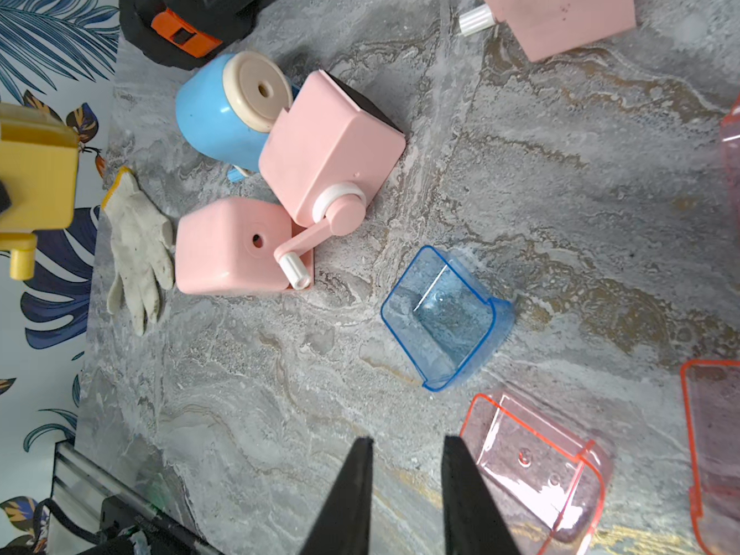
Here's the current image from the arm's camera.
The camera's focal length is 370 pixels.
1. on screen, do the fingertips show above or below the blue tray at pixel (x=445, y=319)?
below
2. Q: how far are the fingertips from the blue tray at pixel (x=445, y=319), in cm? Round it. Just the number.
13
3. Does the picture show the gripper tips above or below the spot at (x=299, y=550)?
above
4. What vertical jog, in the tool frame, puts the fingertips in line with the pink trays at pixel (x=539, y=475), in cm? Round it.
down 9
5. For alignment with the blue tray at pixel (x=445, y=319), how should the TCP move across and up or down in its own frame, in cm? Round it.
right 2, then down 5
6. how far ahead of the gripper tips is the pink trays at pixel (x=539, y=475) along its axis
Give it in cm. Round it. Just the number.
5
